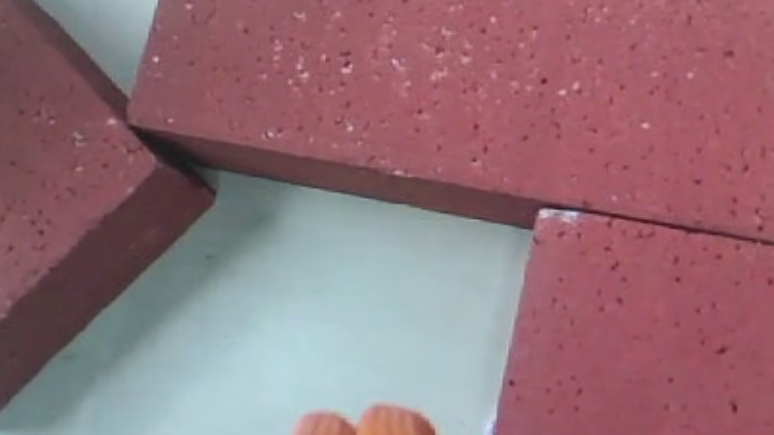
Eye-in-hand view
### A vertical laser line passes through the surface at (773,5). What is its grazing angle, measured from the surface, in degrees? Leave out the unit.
89

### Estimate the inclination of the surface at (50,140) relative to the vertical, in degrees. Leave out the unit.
88

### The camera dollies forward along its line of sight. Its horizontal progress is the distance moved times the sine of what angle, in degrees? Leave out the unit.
16

